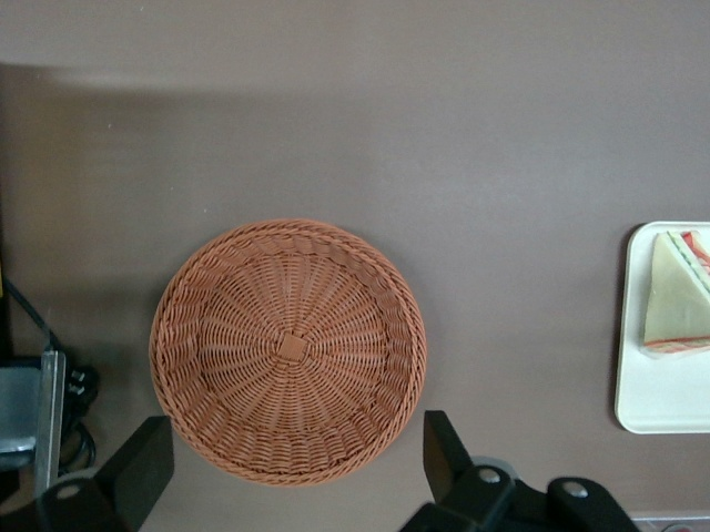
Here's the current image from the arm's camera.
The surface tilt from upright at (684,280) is 71 degrees.
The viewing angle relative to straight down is 6 degrees.
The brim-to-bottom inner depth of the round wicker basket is 4.3 centimeters.
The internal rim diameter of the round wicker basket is 27.4 centimeters.
